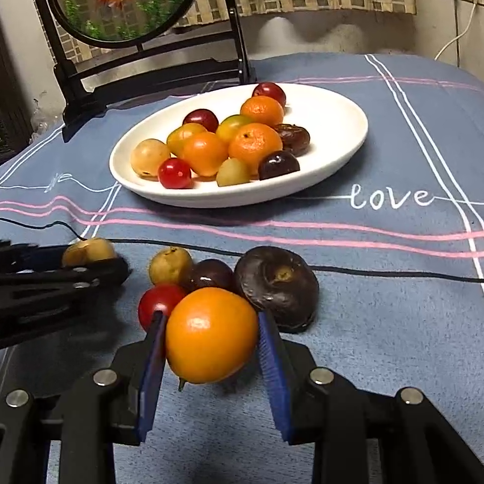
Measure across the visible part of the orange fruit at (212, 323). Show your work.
Physical span ~ 3.8 cm
Edges: (212, 286), (212, 383)
Apparent span = 383 - 286 = 97 px
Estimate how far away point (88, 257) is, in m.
0.194
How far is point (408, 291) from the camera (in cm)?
14.4
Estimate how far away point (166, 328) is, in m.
0.114
